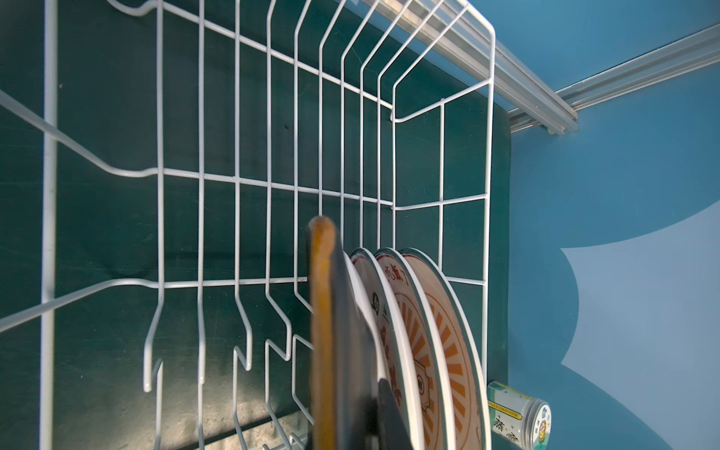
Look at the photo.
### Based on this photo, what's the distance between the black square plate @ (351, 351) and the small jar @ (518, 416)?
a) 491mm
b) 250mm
a

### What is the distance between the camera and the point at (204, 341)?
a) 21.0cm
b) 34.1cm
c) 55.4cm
a

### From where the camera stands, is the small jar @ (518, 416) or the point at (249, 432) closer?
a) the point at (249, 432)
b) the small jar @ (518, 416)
a

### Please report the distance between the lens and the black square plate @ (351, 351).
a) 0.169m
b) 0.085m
b

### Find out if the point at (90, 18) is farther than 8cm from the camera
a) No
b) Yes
b

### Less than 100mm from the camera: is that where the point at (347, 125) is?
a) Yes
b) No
b

